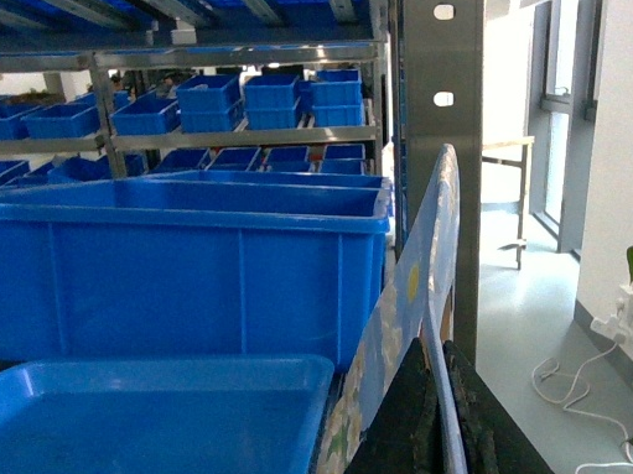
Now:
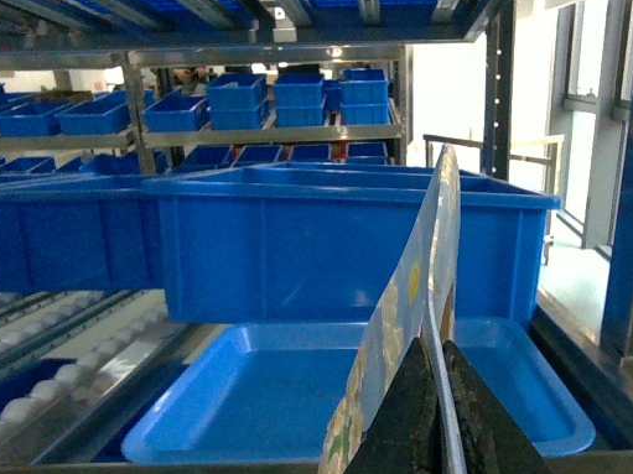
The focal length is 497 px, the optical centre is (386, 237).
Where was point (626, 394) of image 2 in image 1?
hidden
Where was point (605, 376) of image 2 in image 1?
hidden
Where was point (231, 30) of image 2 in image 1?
[127, 33]
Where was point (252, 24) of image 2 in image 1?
[149, 27]
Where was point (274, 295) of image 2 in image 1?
[68, 327]
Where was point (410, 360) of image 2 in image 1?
on the gripper
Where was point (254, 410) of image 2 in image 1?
out of view
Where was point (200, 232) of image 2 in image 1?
out of view
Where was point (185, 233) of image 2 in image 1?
out of view
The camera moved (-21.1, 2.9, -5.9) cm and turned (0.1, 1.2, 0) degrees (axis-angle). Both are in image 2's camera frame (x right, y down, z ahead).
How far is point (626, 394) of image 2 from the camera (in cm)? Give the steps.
In image 1: hidden, so can't triangulate
Depth by eye: about 41.0 cm
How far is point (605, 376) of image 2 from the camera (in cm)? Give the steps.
In image 1: hidden, so can't triangulate
Depth by eye: about 43.9 cm
